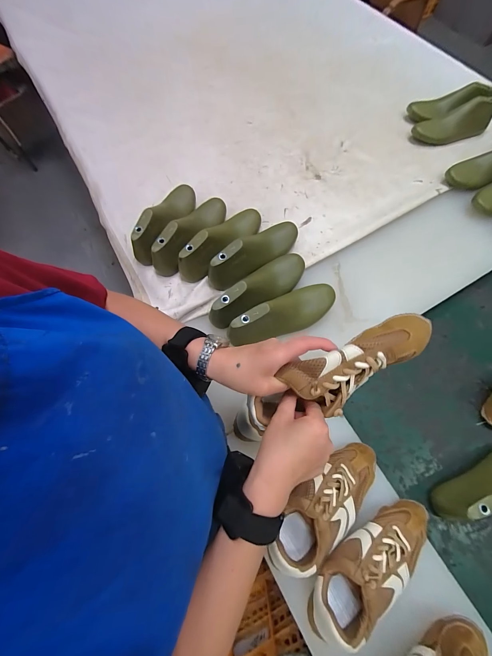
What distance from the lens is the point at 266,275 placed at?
0.562 m

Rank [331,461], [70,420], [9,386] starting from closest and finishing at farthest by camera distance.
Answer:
[9,386] → [70,420] → [331,461]

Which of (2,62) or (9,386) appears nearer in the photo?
(9,386)

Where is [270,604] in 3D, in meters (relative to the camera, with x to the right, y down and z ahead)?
(0.063, 0.705, 0.683)

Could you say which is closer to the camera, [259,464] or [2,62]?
[259,464]

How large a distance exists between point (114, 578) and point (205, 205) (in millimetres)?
673

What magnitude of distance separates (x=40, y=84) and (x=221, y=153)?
0.725 m

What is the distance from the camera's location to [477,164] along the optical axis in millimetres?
726

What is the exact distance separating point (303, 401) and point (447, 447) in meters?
0.415

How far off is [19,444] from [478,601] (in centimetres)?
70.7

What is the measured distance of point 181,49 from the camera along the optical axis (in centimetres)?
93.8

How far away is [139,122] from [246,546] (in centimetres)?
111.6

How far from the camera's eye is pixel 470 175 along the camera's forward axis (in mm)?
731

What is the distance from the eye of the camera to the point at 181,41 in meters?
0.961

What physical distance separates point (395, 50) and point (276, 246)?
0.988 meters

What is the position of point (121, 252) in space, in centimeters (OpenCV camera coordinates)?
(-31.4, -18.9, 67.4)

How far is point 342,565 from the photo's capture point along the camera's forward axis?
1.250 ft

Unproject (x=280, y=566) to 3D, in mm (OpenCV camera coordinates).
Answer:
(49, 332, 373)

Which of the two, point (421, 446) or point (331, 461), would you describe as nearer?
point (331, 461)

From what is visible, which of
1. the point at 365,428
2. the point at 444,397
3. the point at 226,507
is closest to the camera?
the point at 226,507

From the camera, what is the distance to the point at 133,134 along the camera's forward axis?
2.755 ft

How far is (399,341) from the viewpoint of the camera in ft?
0.945

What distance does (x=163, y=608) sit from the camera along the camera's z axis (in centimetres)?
16.1
